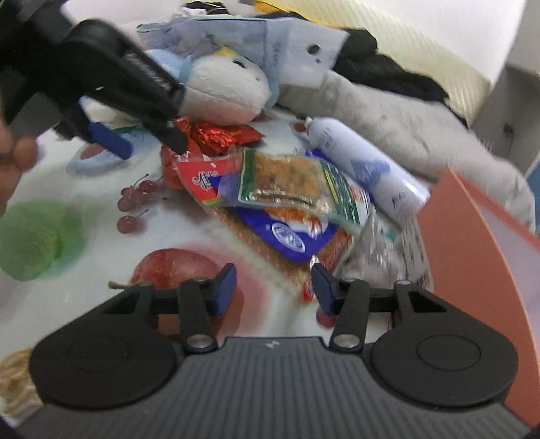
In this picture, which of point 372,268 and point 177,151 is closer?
point 372,268

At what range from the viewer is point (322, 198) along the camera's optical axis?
244 mm

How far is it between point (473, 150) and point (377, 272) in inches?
21.75

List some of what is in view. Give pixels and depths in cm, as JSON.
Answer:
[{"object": "orange box", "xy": [473, 270], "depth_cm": 11.4}, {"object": "shiny blue pouch", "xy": [287, 236], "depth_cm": 20.8}]

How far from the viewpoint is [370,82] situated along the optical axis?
1.837 ft

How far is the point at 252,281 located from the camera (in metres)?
0.184

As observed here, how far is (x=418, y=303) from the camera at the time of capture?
0.246ft

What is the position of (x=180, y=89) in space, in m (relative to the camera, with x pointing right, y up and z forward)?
(-0.061, 0.077, 0.141)

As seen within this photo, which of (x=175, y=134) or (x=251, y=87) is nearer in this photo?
(x=175, y=134)

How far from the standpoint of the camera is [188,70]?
268 mm

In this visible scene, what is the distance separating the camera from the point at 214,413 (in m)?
0.034

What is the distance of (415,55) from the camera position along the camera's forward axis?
1.292 meters

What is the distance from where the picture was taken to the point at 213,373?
0.045 m

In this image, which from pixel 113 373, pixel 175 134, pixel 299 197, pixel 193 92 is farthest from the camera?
pixel 193 92

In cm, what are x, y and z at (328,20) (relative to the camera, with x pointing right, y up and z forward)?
(36.8, 128.4, 132.7)

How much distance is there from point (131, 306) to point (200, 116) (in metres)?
0.268

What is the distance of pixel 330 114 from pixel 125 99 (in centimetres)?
37.9

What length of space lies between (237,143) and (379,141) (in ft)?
0.877
